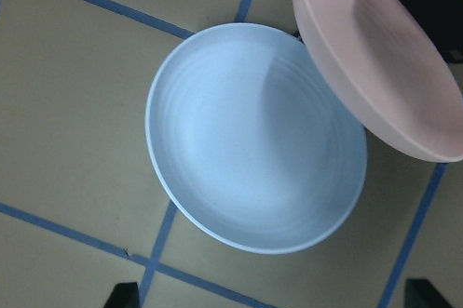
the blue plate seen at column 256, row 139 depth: 41 cm.
